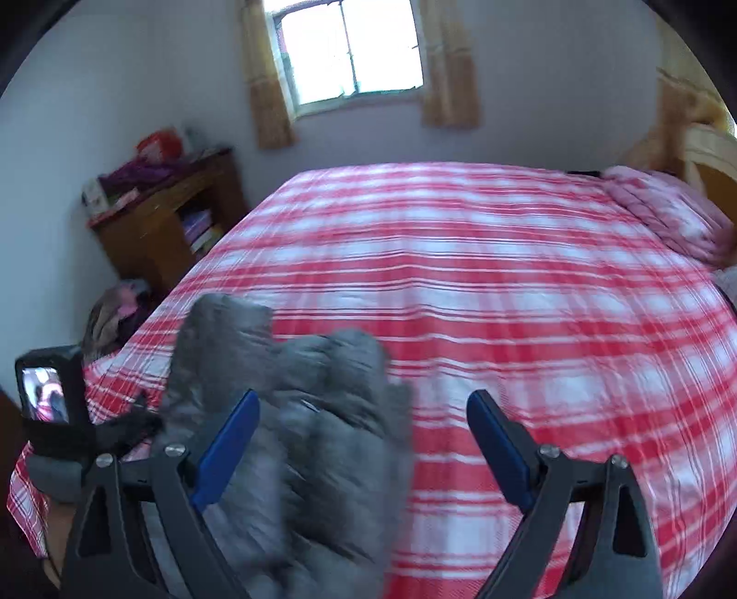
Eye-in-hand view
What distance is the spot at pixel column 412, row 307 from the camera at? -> roughly 44.1 centimetres
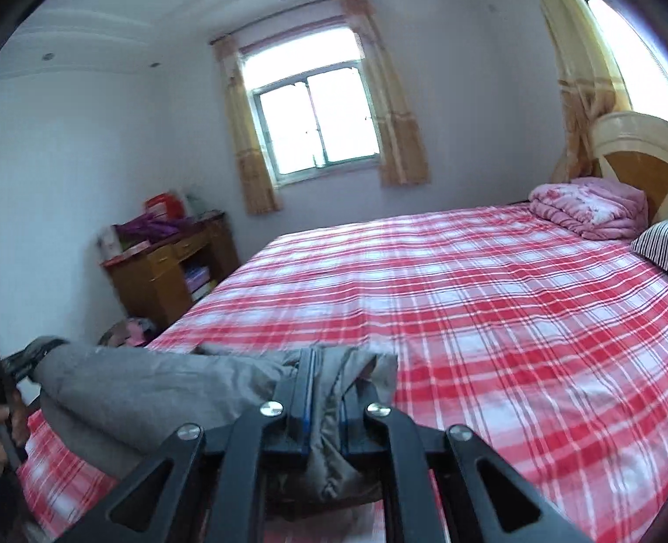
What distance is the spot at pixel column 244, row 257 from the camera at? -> roughly 268.4 centimetres
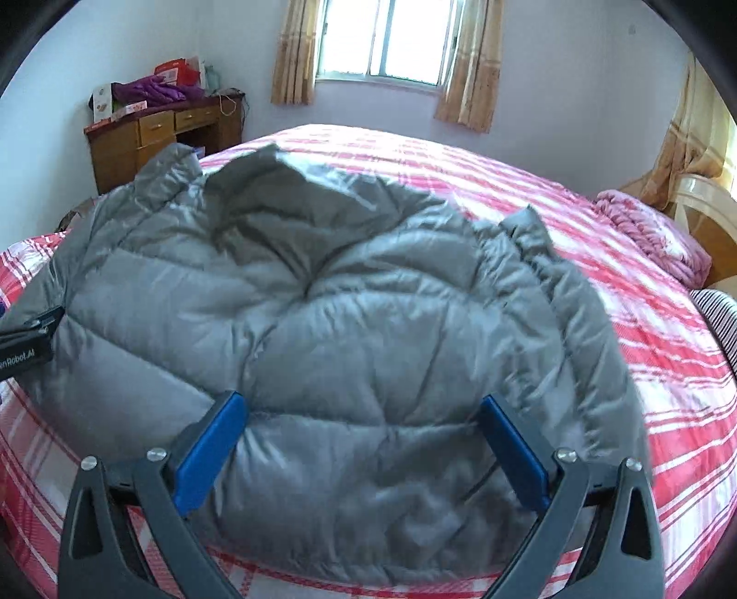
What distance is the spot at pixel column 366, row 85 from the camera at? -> roughly 158.7 centimetres
